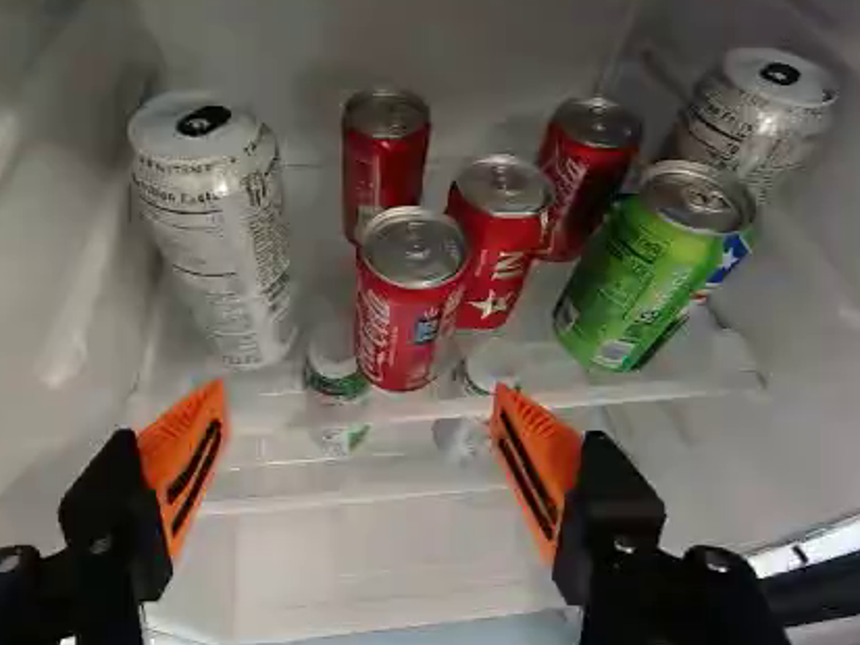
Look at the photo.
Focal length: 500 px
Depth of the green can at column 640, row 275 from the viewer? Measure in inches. 9.8 in.
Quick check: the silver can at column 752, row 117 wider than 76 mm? No.
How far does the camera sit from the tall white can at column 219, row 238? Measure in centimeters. 22.4 cm.
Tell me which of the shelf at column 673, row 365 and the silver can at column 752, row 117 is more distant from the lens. The shelf.
